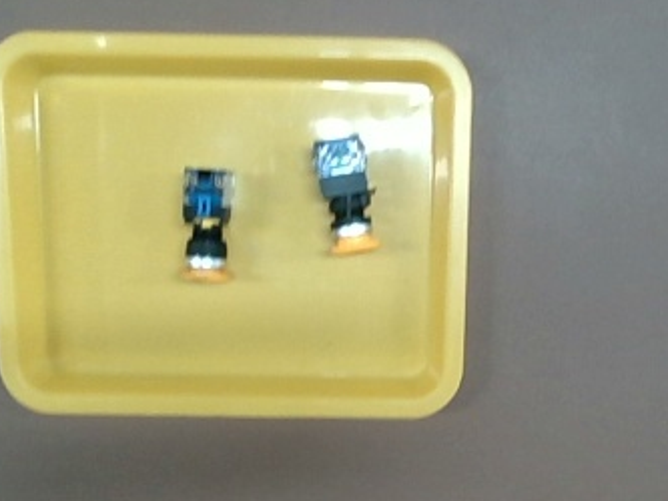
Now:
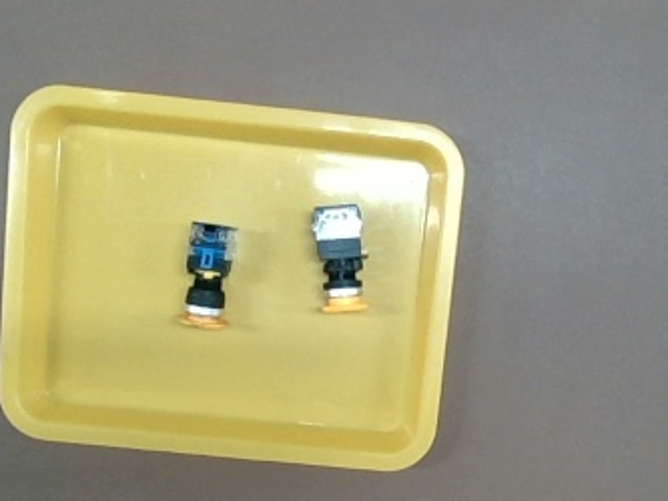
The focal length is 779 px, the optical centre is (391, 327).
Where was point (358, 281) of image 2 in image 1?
[366, 218]
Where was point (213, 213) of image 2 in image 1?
[207, 157]
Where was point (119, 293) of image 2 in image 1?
[115, 252]
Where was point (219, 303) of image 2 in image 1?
[222, 253]
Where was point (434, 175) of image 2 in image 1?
[439, 97]
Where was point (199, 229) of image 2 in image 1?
[193, 176]
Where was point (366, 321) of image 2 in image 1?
[378, 261]
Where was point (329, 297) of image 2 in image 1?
[338, 238]
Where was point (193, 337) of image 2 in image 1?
[198, 292]
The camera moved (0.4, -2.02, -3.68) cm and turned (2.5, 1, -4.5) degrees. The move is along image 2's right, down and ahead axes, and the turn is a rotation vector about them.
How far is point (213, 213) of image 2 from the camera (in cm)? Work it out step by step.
In image 1: (207, 157)
Lens distortion: small
Without the rotation = (207, 157) rotated by (-2.5, -1, 4.5) degrees = (207, 177)
Disparity in y = 177 - 213 = -36 px
Pixels from centre = 177 - 327 = -150 px
Depth = (focal length × move down - pixels from centre × move ahead) / disparity = (779 × (-2.02) - (-150) × (-3.68)) / (-36) = (-1573.58 - 552) / (-36) = -2125.58 / (-36) = 59.0 cm
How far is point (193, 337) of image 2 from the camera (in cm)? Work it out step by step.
In image 1: (198, 292)
Lens distortion: small
Without the rotation = (198, 292) rotated by (-2.5, -1, 4.5) degrees = (186, 310)
Disparity in y = 310 - 337 = -27 px
Pixels from centre = 310 - 327 = -17 px
Depth = (focal length × move down - pixels from centre × move ahead) / disparity = (779 × (-2.02) - (-17) × (-3.68)) / (-27) = (-1573.58 - 62.56) / (-27) = -1636.14 / (-27) = 60.6 cm
